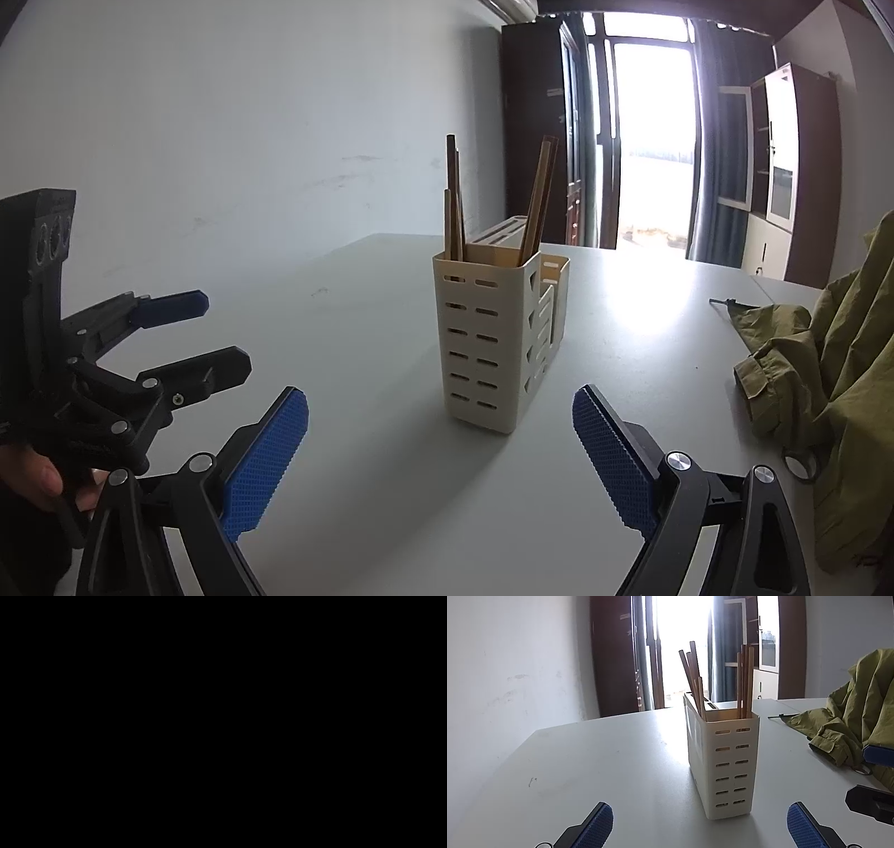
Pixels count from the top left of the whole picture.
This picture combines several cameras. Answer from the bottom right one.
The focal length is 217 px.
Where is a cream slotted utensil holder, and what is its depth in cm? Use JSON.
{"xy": [727, 765], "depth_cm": 29.5}
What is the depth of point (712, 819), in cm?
33.2
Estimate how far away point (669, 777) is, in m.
0.461
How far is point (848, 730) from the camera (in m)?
0.473
